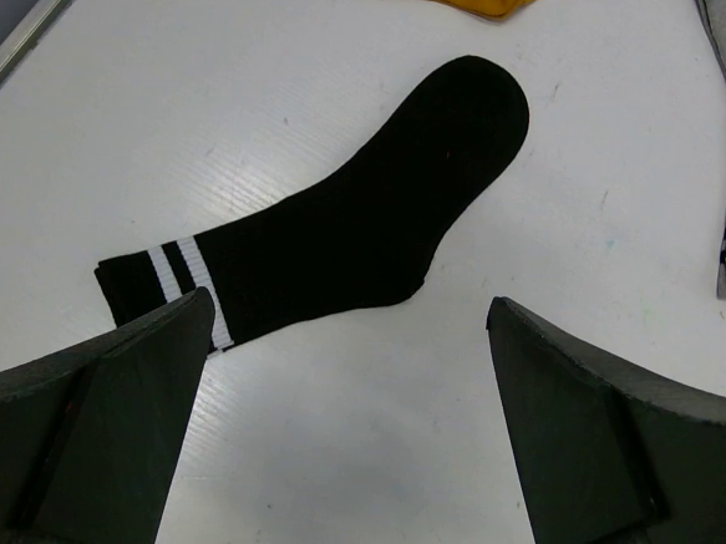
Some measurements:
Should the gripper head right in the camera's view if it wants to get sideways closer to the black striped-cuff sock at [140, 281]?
No.

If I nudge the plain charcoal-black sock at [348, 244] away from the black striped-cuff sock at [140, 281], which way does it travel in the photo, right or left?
Right.

